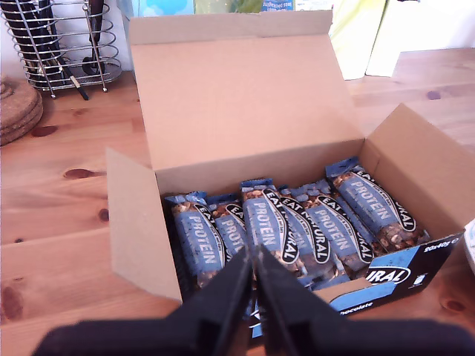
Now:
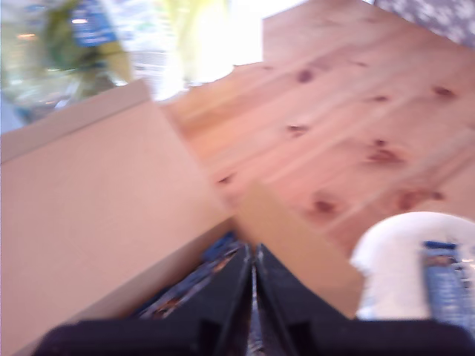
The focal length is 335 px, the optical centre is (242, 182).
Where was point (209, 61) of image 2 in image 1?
[350, 60]
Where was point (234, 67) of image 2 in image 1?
[365, 75]
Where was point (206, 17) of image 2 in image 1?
[363, 19]
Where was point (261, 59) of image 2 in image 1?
[392, 76]
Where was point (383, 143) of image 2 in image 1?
out of view
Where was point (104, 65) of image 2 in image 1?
hidden
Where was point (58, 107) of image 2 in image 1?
hidden
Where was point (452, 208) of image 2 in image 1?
out of view
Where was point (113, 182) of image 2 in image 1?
[282, 78]
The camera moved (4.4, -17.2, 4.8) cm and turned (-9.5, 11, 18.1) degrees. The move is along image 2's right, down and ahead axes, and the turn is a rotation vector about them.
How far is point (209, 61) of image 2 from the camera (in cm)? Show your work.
In image 1: (350, 60)
Lens distortion: small
With the camera's turn undone = (350, 60) rotated by (9.5, -11, -18.1) degrees = (236, -21)
Shift in y = -21 − 61 = -82 px
Pixels from centre = -21 − 182 = -203 px
Depth = (focal length × move down − pixels from centre × move ahead) ÷ shift = (335 × (-17.2) − (-203) × 4.8) ÷ (-82) = (-5762 − (-974.4)) ÷ (-82) = -4787.6 ÷ (-82) = 58.4 cm
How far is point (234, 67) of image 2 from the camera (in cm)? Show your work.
In image 1: (365, 75)
Lens distortion: small
With the camera's turn undone = (365, 75) rotated by (9.5, -11, -18.1) degrees = (255, -8)
Shift in y = -8 − 67 = -75 px
Pixels from centre = -8 − 182 = -190 px
Depth = (focal length × move down − pixels from centre × move ahead) ÷ shift = (335 × (-17.2) − (-190) × 4.8) ÷ (-75) = (-5762 − (-912)) ÷ (-75) = -4850 ÷ (-75) = 64.7 cm
